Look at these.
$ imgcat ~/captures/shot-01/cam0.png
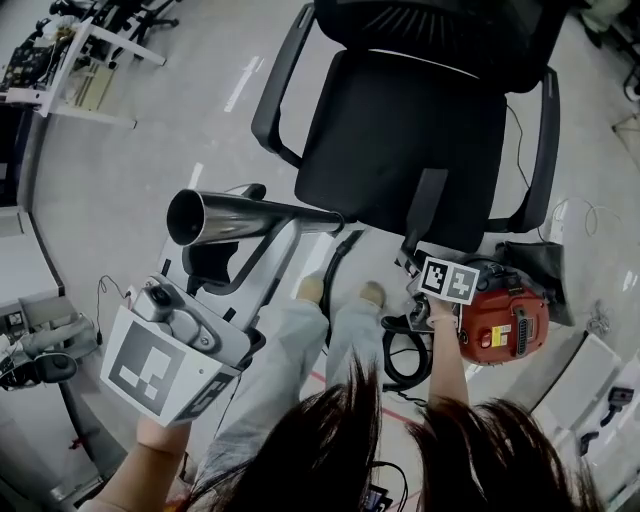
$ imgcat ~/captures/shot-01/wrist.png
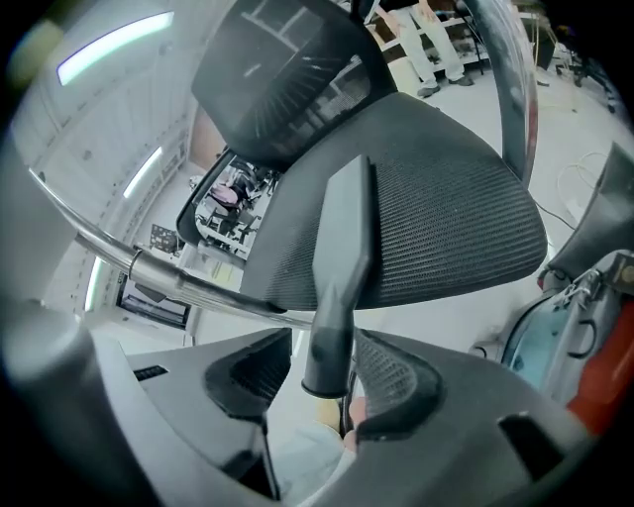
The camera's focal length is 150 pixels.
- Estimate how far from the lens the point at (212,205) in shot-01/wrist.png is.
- 179 cm.
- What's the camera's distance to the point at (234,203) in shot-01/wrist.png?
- 204 cm.
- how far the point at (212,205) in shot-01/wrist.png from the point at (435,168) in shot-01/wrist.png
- 244 cm.
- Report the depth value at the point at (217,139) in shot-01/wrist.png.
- 277 cm.
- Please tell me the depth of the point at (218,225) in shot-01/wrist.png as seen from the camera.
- 193 cm.
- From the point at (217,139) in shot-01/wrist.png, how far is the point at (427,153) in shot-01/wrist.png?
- 481 cm.
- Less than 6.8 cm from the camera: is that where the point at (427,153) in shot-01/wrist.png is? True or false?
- False.
